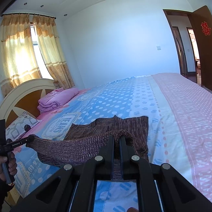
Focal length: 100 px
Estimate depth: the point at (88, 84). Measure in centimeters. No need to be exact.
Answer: 265 centimeters
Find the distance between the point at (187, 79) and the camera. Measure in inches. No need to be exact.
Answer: 29 inches
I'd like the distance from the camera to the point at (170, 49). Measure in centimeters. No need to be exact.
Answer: 163 centimeters
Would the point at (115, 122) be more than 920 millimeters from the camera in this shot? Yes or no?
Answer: no
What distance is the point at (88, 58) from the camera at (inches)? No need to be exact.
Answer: 91 inches
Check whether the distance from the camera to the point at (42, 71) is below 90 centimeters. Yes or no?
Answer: no
